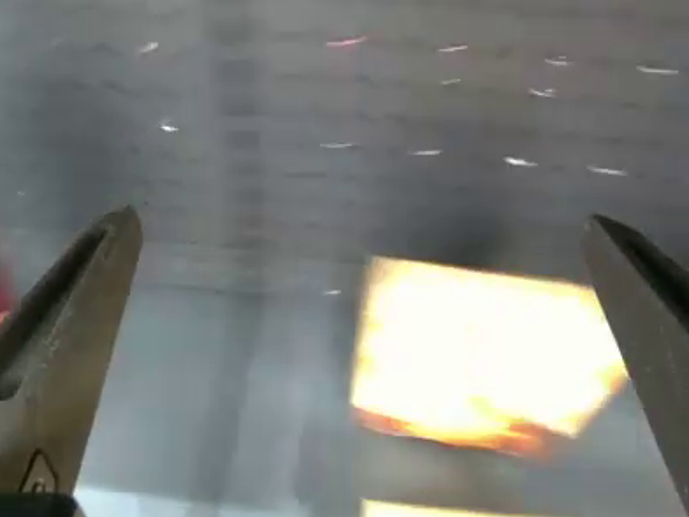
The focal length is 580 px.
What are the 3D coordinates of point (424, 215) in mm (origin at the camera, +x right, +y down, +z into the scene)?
(59, -32, 428)

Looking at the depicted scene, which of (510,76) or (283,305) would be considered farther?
(283,305)

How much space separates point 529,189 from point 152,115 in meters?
0.264

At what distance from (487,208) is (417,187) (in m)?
0.057

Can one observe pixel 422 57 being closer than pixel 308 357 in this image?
Yes

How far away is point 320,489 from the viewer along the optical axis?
1.314 feet

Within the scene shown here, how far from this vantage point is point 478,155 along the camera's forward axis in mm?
391

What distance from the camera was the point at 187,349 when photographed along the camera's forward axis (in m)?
0.466

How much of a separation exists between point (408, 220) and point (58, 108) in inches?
9.92

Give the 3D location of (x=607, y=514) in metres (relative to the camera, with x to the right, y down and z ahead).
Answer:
(0.180, 0.175, 0.400)

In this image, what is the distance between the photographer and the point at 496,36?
1.099 feet

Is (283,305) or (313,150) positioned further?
(283,305)

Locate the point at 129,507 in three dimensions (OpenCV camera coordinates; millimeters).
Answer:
(-146, 169, 385)

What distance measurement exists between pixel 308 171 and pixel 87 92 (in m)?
0.151

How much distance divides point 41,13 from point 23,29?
1.6 cm

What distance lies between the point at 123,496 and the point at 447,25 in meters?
0.371

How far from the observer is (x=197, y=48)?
33.4 centimetres

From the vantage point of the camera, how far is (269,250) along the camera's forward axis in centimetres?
45.4

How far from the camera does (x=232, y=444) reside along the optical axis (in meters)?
0.420

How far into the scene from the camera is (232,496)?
0.396 metres

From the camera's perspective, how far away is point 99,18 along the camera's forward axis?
1.046 feet
